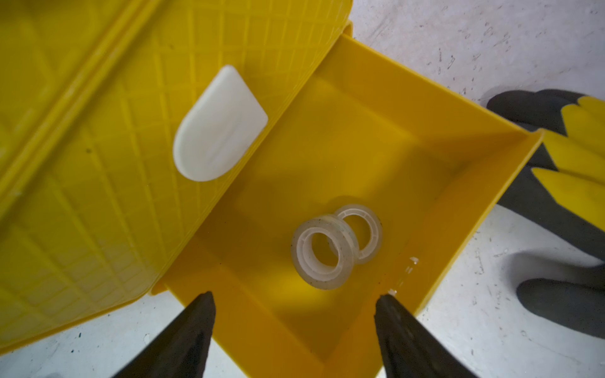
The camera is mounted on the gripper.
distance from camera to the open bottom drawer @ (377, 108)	173 millimetres
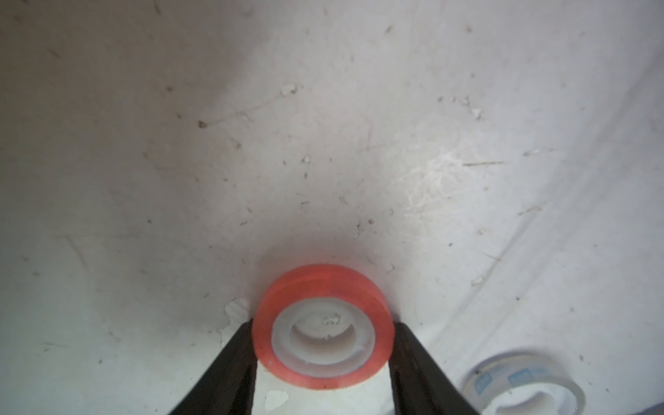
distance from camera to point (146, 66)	64 millimetres
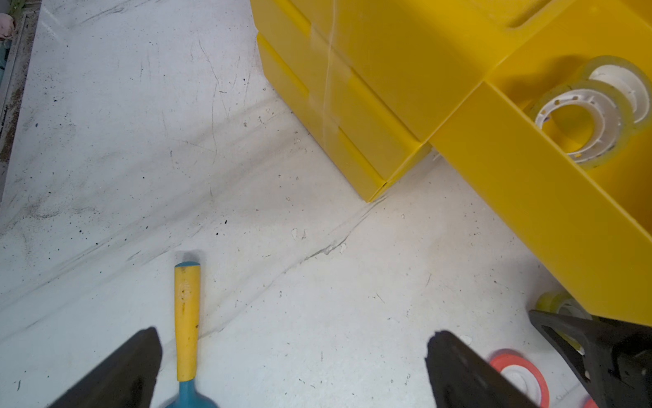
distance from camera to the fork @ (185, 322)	266 millimetres
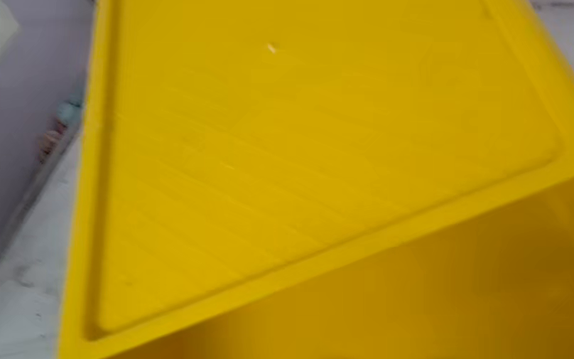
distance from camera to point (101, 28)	261 millimetres
